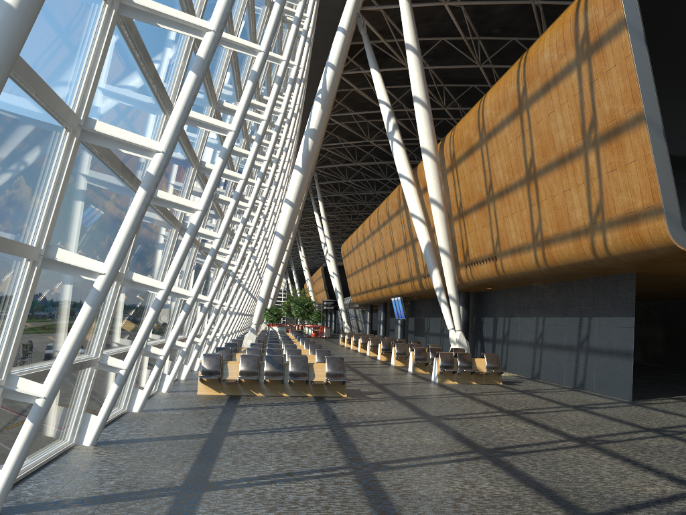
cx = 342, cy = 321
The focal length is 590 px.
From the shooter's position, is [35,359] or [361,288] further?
[361,288]

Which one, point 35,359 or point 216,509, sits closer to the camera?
point 216,509

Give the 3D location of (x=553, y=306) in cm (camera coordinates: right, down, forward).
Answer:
(640, -45, 1800)

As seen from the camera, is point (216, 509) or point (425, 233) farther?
point (425, 233)

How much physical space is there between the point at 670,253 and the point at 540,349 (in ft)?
27.8

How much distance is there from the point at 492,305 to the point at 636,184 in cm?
1252

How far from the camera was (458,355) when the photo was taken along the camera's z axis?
55.5ft

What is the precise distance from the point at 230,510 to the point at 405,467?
8.04ft

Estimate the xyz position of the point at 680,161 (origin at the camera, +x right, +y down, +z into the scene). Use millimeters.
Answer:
(9782, -4638, 17094)

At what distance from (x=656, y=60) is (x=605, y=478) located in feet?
40.5

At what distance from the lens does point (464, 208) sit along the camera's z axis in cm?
1925

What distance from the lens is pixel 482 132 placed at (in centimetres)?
1661

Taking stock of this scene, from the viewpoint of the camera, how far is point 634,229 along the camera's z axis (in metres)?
10.9

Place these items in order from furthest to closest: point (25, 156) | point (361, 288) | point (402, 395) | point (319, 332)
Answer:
point (319, 332) → point (361, 288) → point (402, 395) → point (25, 156)

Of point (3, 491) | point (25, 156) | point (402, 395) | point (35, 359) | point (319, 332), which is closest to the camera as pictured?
point (25, 156)

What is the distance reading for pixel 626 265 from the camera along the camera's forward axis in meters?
12.6

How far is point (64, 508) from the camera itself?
16.7ft

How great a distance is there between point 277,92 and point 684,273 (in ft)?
33.1

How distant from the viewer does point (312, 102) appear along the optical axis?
33682 millimetres

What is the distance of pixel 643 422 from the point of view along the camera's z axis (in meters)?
10.8

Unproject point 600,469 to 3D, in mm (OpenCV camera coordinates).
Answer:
(3094, 1777, 7094)

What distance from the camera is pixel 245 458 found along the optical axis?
7114mm

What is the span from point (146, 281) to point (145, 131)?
6.12ft
